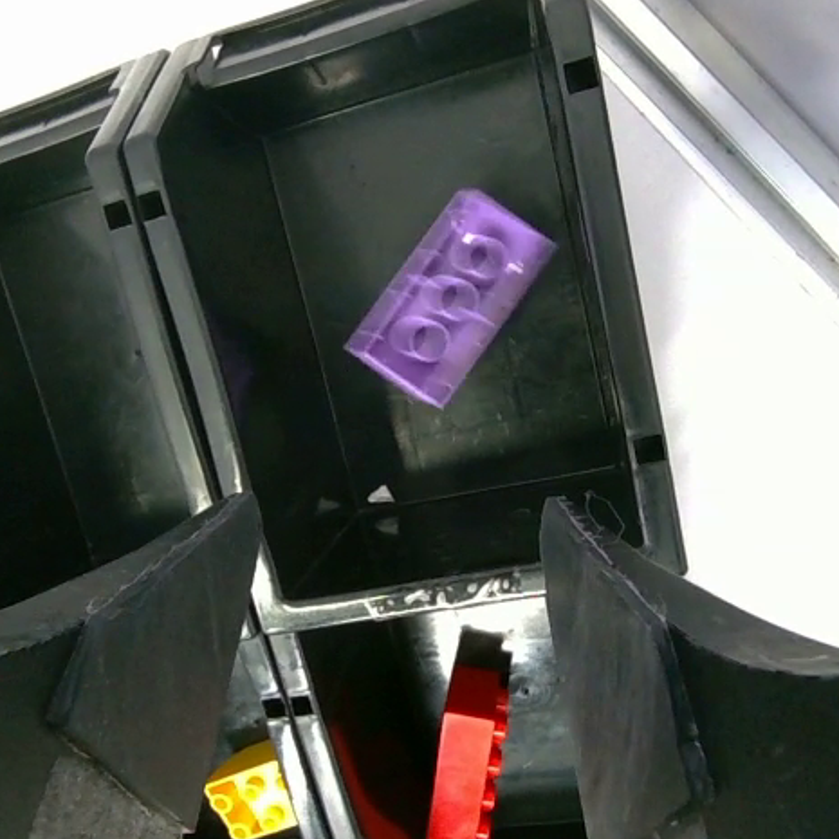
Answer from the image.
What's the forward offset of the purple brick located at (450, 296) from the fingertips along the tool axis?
8.9 centimetres

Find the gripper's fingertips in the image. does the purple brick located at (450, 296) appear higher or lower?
higher

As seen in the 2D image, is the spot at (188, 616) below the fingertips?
yes

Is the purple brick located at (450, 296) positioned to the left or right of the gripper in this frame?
right

